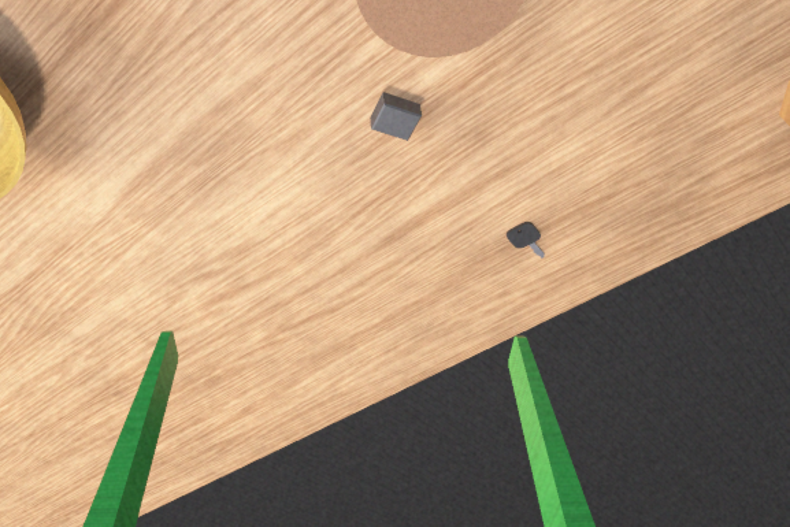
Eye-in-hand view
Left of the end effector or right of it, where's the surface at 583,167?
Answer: right
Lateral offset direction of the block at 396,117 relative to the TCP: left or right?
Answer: right
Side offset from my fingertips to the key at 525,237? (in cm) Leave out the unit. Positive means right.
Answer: 14
